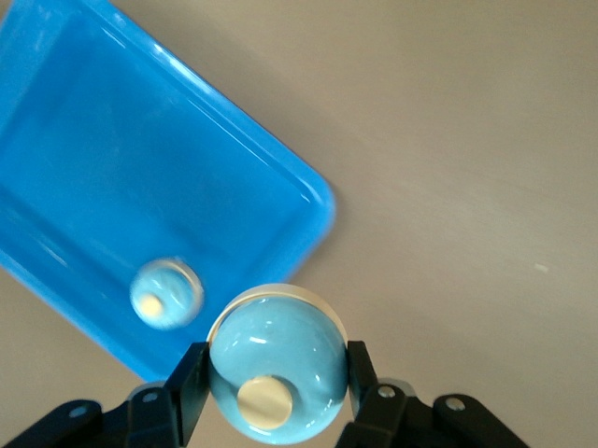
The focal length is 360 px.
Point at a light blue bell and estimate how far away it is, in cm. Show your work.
Pixel: (281, 350)
Opposite edges: (208, 366), (346, 362)
Apparent span = √((346 − 208)² + (366 − 362)²) = 138 px
True span ≈ 5.4 cm
Distance from the camera = focal length × true span ÷ apparent span = 360 × 5.4 ÷ 138 = 14.1 cm
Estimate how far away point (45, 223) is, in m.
0.368
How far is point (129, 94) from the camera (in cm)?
33.7
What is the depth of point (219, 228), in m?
0.348
